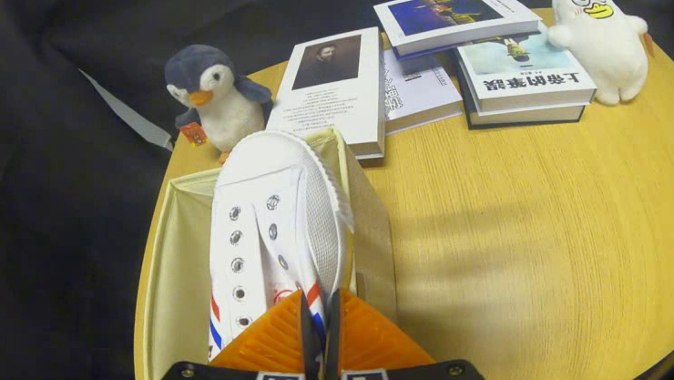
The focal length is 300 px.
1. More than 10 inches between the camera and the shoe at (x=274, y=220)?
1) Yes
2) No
2
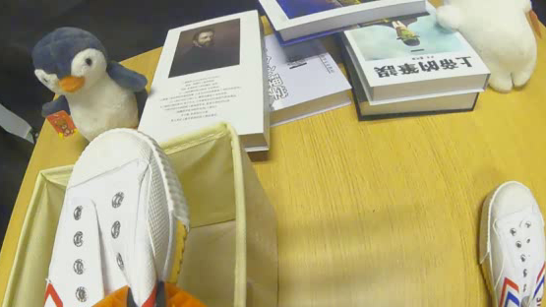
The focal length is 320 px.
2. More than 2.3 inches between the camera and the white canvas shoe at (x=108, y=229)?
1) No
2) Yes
2
